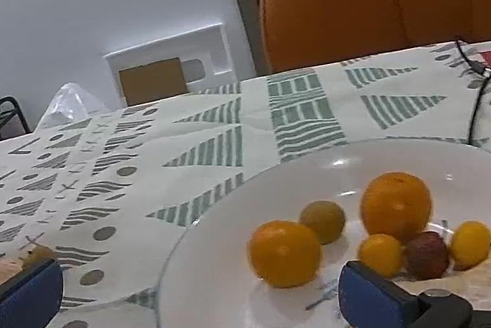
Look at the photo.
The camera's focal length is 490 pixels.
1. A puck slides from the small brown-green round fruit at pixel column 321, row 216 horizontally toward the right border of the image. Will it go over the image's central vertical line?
no
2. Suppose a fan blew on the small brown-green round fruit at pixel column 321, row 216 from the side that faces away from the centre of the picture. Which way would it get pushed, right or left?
left
